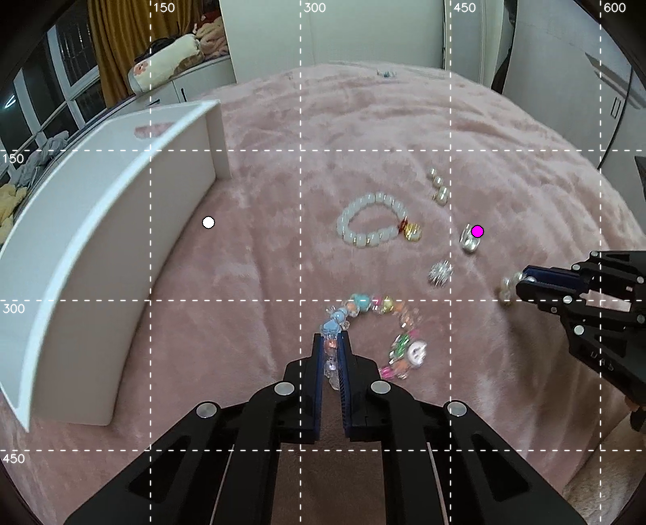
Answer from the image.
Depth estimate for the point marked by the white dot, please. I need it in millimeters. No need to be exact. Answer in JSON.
{"result_mm": 215}
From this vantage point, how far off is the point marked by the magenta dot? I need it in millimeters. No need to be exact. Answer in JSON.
{"result_mm": 207}
